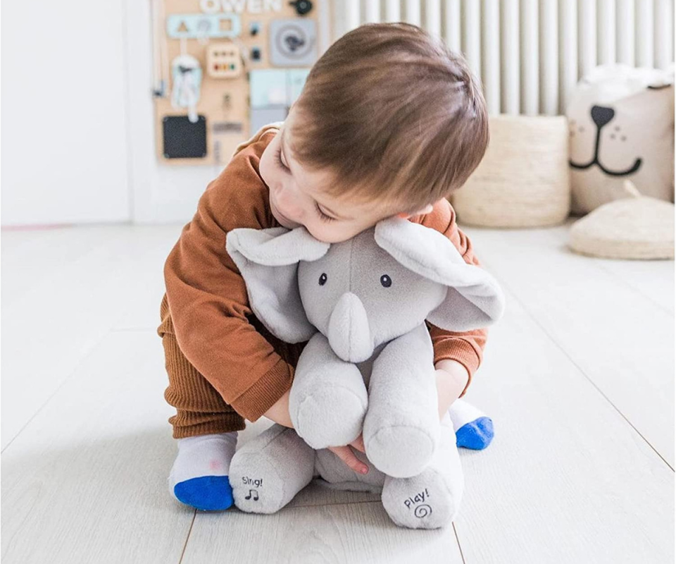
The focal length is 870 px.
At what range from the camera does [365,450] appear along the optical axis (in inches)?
29.1

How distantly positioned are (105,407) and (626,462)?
0.63 metres

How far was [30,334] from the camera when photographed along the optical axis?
4.76ft

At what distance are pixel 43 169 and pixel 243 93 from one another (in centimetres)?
68

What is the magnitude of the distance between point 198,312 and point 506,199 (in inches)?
71.7

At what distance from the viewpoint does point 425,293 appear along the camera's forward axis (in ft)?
2.58

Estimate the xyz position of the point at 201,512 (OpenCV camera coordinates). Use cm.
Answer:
(-13, 22, 82)

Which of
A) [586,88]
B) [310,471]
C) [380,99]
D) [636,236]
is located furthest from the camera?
[586,88]

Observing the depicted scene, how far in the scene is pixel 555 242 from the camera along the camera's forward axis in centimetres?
229

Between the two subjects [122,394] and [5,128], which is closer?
[122,394]

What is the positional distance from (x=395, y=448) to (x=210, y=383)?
0.25 meters

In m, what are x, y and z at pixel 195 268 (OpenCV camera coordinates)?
(-0.14, -0.01, 0.84)

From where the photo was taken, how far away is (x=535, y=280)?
1.82m

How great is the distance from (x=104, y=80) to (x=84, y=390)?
1.79 metres

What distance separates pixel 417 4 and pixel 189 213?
38.7 inches

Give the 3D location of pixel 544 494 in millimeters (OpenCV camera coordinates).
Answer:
(201, 207, 848)

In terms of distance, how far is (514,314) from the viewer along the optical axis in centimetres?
154

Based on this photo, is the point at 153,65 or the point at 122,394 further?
the point at 153,65

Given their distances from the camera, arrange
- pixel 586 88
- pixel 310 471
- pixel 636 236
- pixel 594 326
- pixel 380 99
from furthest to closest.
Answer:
1. pixel 586 88
2. pixel 636 236
3. pixel 594 326
4. pixel 310 471
5. pixel 380 99

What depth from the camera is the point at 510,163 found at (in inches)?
98.2

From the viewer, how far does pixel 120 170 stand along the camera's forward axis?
2795 millimetres

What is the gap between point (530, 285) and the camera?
177 cm

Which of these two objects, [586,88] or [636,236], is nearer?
[636,236]
